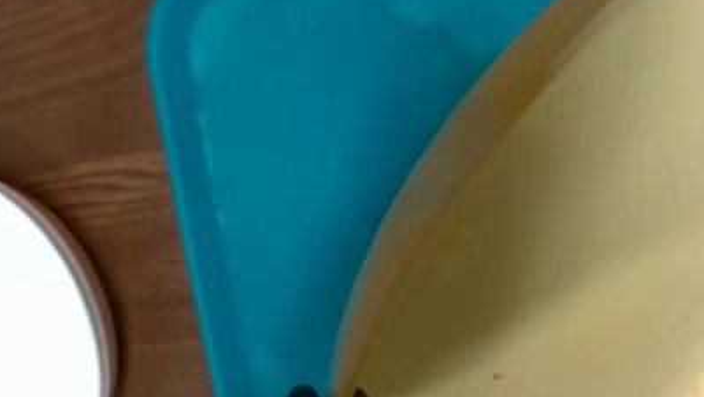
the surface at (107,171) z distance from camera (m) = 0.28
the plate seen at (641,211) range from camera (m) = 0.10
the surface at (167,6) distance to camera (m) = 0.24
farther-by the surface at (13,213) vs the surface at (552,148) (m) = 0.19
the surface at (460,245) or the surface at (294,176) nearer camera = surface at (460,245)
